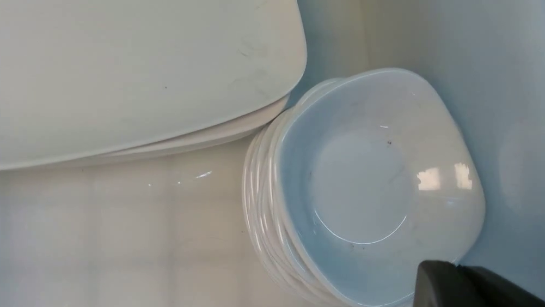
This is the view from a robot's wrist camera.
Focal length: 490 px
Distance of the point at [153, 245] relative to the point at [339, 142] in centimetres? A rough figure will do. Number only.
13
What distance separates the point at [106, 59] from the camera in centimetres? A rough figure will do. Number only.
28
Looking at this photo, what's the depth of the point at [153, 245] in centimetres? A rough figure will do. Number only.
31
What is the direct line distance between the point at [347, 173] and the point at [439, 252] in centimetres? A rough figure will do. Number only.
7
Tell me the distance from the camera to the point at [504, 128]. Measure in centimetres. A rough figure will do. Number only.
28
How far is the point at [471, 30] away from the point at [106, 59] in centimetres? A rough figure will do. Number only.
21
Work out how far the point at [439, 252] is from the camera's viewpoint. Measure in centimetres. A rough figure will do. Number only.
29
